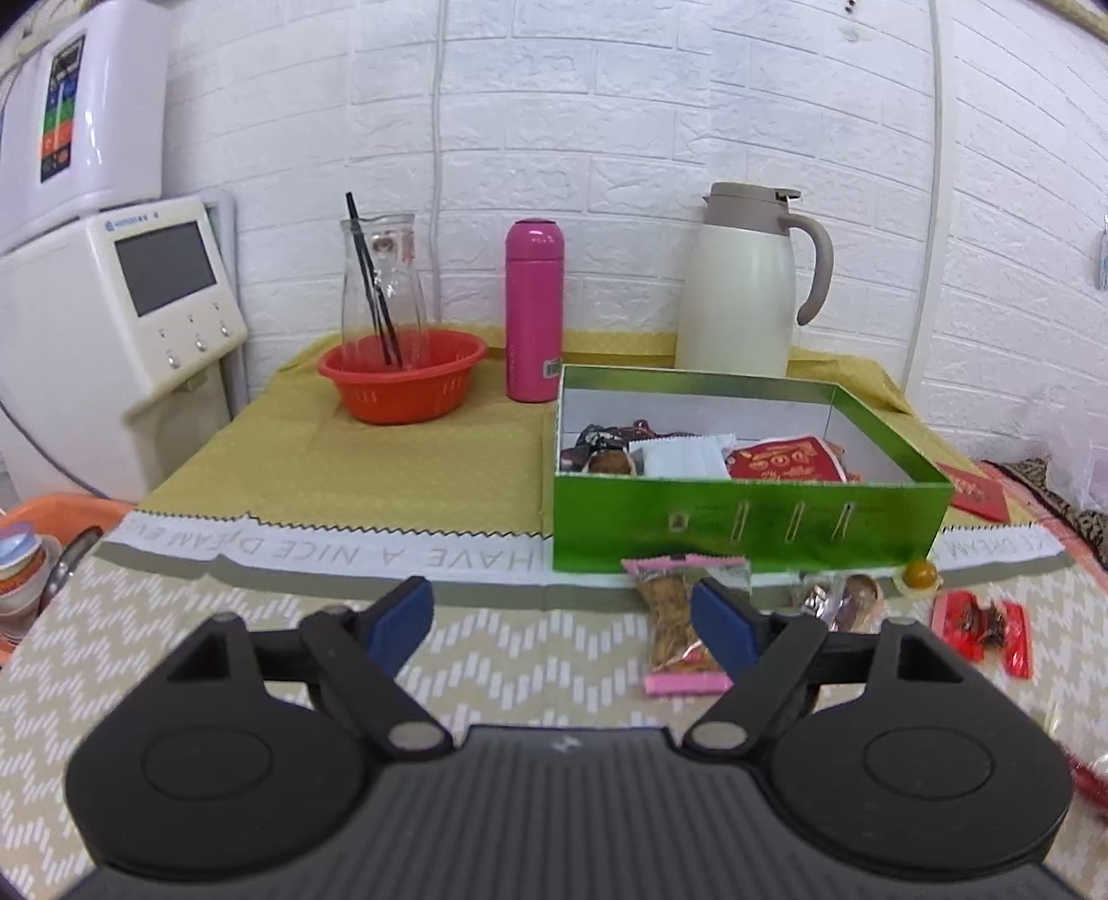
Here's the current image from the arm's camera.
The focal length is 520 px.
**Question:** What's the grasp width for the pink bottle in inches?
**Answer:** My estimate is 2.4 inches.

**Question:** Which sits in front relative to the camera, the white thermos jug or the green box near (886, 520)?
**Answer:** the green box

